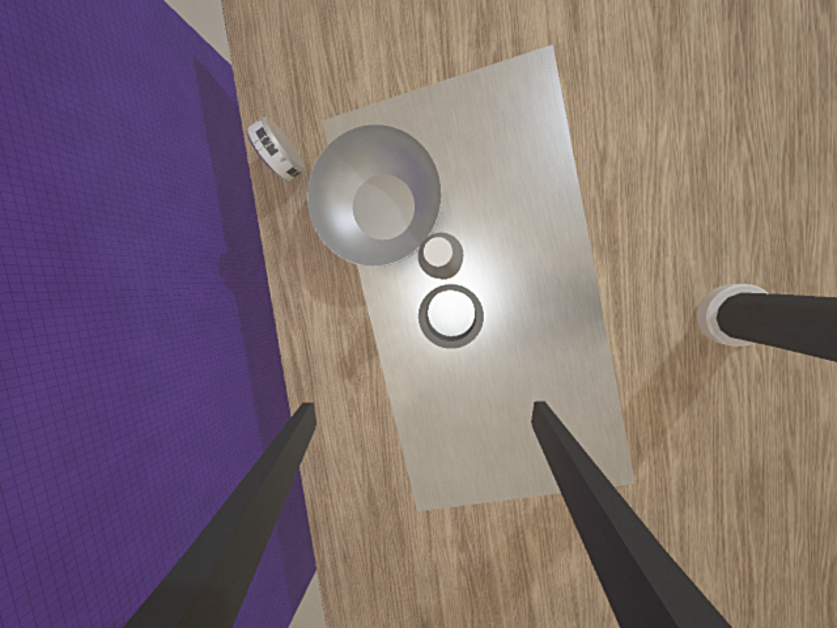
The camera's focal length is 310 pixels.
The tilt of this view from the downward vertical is 9°.
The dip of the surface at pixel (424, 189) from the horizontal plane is 39°.
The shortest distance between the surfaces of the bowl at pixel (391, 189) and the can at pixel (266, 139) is 3.8 centimeters.
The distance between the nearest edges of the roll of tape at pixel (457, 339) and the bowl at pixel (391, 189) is 5.9 centimeters.
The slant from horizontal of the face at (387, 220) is 0°.
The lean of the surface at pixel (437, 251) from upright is 90°.
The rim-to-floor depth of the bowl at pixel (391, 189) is 6.2 centimeters.
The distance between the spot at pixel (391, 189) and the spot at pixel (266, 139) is 18.7 centimeters.
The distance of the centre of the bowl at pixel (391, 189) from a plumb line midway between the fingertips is 20.5 centimeters.
